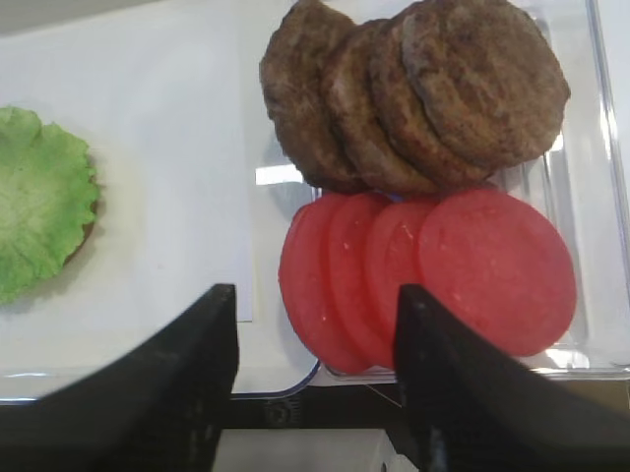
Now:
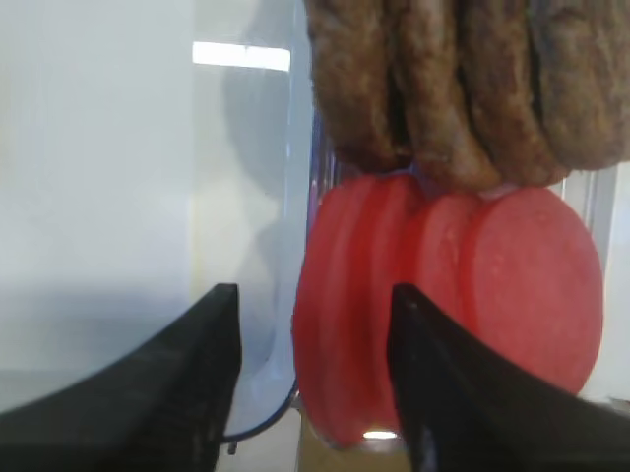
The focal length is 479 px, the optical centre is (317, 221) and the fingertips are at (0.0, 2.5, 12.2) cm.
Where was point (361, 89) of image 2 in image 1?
[303, 140]
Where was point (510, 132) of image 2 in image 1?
[415, 149]
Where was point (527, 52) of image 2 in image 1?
[413, 99]
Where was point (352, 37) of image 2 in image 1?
[289, 113]
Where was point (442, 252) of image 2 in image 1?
[397, 241]
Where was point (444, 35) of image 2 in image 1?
[354, 101]
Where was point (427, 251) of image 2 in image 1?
[381, 240]
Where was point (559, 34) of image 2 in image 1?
[424, 84]
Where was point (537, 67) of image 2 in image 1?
[423, 106]
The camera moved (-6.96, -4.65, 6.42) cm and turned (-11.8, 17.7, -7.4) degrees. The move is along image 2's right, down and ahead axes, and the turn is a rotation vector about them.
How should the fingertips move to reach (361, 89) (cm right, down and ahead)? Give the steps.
In image 1: (303, 140)
Lens distortion: small
With the camera's turn undone = (303, 140) rotated by (11.8, -17.7, 7.4) degrees = (162, 13)
Parallax in x = 162 - 361 = -199 px
Pixels from centre = 162 - 317 = -155 px
Depth = (focal length * move right - pixels from centre * move ahead) / parallax = (479 * (-6.96) - (-155) * 6.42) / (-199) = (-3333.84 - (-995.1)) / (-199) = -2338.74 / (-199) = 11.8 cm
Right of the camera = (x - centre x) * depth / focal length = (361 - 317) * 11.8 / 479 = 1.1 cm
Down from the camera = (y - centre y) * depth / focal length = (89 - 221) * 11.8 / 479 = -3.3 cm
From the fingertips = (right, down, depth) - fingertips = (1.1, -3.3, 11.8) - (0.0, 2.5, 12.2) = (1.1, -5.8, -0.4) cm
Between the fingers? no
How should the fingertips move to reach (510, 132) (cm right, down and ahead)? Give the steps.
In image 1: (415, 149)
Lens distortion: small
With the camera's turn undone = (415, 149) rotated by (11.8, -17.7, 7.4) degrees = (282, 49)
Parallax in x = 282 - 510 = -228 px
Pixels from centre = 282 - 317 = -35 px
Depth = (focal length * move right - pixels from centre * move ahead) / parallax = (479 * (-6.96) - (-35) * 6.42) / (-228) = (-3333.84 - (-224.7)) / (-228) = -3109.14 / (-228) = 13.6 cm
Right of the camera = (x - centre x) * depth / focal length = (510 - 317) * 13.6 / 479 = 5.5 cm
Down from the camera = (y - centre y) * depth / focal length = (132 - 221) * 13.6 / 479 = -2.5 cm
From the fingertips = (right, down, depth) - fingertips = (5.5, -2.5, 13.6) - (0.0, 2.5, 12.2) = (5.5, -5.0, 1.4) cm
Between the fingers? no
